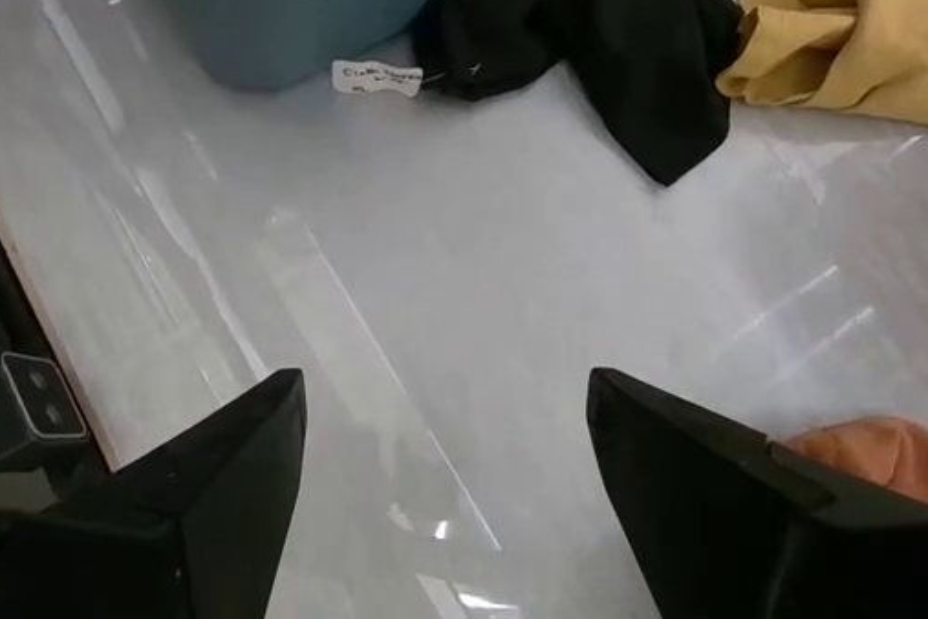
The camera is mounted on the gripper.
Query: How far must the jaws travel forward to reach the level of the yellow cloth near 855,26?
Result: 10.8in forward.
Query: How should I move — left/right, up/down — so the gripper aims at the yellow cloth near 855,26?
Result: 10.0in to the right and 3.1in up, then it's aligned.
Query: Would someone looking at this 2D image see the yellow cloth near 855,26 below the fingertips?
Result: No.
